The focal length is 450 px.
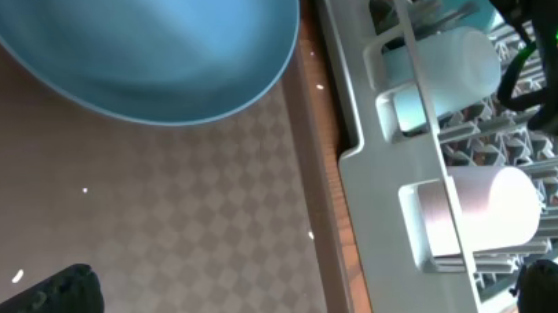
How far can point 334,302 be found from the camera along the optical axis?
13.48 inches

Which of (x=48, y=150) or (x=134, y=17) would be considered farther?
(x=134, y=17)

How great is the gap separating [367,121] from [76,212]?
20.9 centimetres

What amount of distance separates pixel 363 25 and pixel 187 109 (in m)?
0.151

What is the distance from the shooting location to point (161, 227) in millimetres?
291

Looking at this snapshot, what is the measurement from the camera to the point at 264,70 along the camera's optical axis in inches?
11.96

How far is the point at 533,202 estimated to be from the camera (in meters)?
0.324

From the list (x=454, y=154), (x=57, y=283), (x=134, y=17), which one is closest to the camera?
(x=57, y=283)

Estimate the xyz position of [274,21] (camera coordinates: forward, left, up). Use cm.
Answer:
(32.4, 0.3, 10.0)

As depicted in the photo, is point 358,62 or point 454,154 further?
point 454,154

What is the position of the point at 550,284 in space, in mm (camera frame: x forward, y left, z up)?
(84, -52, -25)

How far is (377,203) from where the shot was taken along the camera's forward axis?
1.139 feet

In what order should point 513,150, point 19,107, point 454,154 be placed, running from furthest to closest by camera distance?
1. point 513,150
2. point 454,154
3. point 19,107

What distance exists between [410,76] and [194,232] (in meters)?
0.185

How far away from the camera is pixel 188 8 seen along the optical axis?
328 millimetres

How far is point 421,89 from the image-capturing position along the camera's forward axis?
0.978ft

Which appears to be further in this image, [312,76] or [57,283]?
[312,76]

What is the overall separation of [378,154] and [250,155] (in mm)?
97

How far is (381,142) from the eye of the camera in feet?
1.095

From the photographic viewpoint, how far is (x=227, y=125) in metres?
0.328

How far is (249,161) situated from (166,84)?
0.080m

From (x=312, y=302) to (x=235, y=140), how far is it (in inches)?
5.25

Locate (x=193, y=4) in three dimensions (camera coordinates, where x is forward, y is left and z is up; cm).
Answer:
(33.0, 6.4, 11.3)
